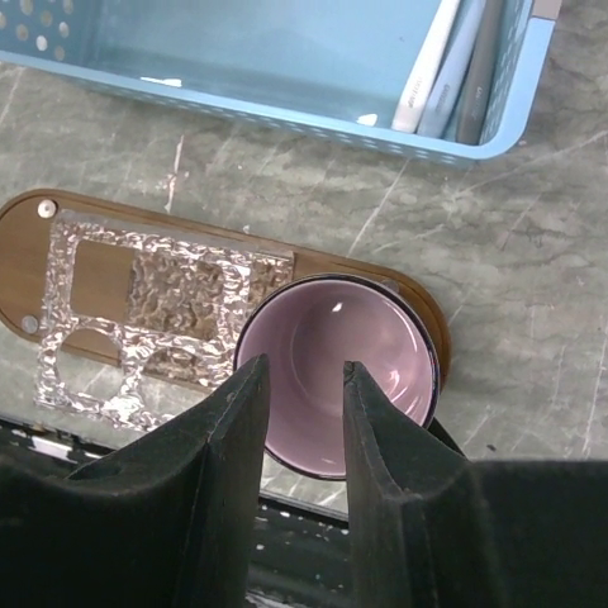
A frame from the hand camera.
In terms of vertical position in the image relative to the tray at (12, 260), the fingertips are further down.
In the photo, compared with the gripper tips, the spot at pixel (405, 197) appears higher.
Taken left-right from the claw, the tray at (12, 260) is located 19.9 cm left.
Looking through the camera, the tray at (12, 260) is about 35.6 cm away.
